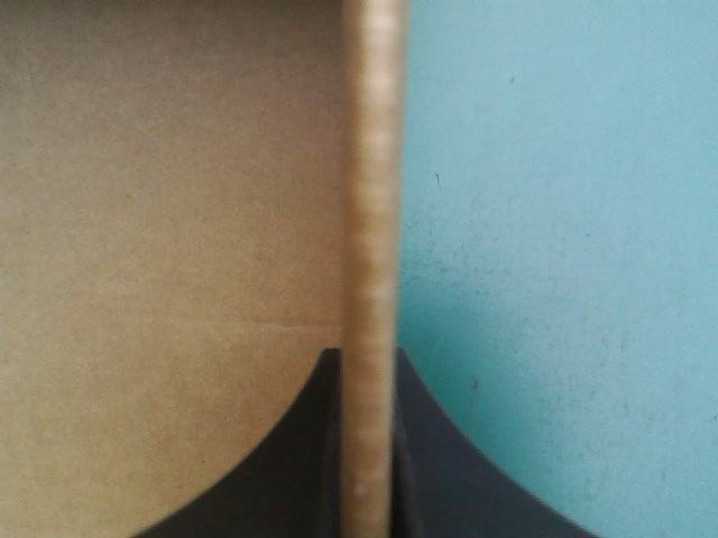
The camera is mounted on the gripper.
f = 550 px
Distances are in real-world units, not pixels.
Input: Determine the distance from pixel (x=431, y=238) to pixel (x=489, y=82).
Output: 120 millimetres.
Input: What's the distance from my viewpoint to pixel (x=564, y=311)?
Output: 348 millimetres.
Input: Can you tell if pixel (x=555, y=385) is more than 200 millimetres away from the camera?
Output: Yes.
Input: Using depth, how far is pixel (x=131, y=284) from pixel (x=523, y=450)?
Output: 263 millimetres.
